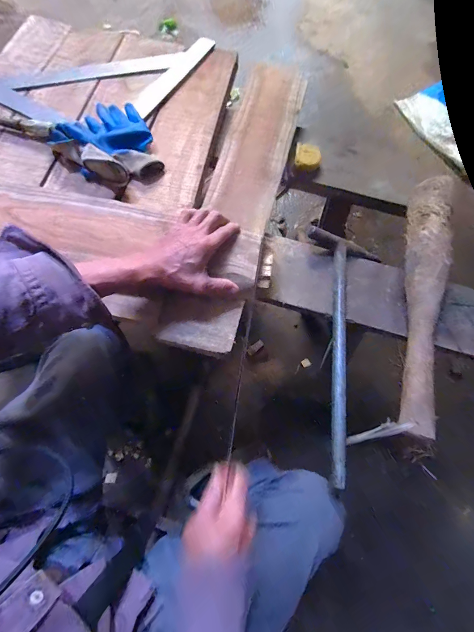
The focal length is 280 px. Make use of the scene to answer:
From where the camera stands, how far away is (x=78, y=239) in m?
0.452

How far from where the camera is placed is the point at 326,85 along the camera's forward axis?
1.408 m

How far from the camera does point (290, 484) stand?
436mm

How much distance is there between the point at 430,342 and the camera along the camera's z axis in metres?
0.446

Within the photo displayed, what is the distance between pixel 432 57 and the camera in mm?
1371

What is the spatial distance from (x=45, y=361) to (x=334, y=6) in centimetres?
222.1

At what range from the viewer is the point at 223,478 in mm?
334

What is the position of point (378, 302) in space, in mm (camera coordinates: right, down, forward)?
(255, -24, 510)

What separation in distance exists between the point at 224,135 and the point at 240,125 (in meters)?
0.043

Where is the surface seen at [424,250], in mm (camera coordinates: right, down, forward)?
(327, -115, 492)

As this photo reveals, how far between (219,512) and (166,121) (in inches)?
26.88

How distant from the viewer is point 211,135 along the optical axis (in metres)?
0.578

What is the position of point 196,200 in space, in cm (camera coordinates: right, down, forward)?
(-7.4, -21.4, 52.5)

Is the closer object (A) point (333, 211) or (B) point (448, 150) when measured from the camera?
(A) point (333, 211)

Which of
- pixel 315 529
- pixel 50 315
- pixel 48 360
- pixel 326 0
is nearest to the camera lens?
pixel 50 315

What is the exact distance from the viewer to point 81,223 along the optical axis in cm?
45.9

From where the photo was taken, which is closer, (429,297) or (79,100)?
(429,297)

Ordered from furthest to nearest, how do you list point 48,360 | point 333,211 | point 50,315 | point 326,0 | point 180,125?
point 326,0 → point 333,211 → point 180,125 → point 48,360 → point 50,315

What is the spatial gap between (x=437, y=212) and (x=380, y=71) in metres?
1.400

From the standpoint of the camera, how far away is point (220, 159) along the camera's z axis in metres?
0.559

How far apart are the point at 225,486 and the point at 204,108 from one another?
2.271ft

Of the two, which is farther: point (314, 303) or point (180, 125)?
point (180, 125)

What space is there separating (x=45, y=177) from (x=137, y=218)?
223 mm
